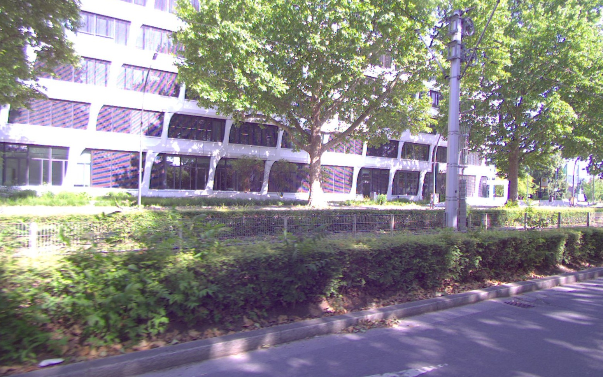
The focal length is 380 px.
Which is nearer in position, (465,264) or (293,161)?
(465,264)

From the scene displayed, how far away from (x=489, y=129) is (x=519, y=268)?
123ft

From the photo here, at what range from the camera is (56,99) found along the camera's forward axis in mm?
28972

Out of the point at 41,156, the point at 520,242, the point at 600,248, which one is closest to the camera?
the point at 520,242

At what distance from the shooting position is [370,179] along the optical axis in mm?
46903

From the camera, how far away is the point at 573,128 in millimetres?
35722

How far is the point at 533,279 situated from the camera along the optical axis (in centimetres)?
695

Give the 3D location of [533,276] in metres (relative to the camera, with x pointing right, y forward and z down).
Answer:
(4.18, 7.14, 1.54)

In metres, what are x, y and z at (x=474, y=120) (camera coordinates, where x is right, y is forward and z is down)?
(16.55, 37.79, -6.31)

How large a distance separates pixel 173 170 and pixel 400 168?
94.8ft

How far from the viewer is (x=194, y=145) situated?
34701 mm

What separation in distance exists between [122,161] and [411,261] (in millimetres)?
30859

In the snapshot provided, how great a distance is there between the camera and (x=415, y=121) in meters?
35.1

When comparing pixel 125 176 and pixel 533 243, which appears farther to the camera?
pixel 125 176

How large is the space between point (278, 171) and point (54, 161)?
18223 millimetres

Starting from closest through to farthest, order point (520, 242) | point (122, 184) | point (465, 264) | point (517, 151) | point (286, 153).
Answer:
point (465, 264) → point (520, 242) → point (122, 184) → point (286, 153) → point (517, 151)

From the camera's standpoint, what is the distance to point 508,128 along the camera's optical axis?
41063 millimetres

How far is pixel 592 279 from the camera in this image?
24.9ft

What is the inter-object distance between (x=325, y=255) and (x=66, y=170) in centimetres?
3059

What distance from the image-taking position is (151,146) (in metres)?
32.5

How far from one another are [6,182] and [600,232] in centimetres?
3137

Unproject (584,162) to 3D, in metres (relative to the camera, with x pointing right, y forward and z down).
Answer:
(40.82, 57.64, -3.56)

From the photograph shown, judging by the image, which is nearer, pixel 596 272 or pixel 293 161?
pixel 596 272
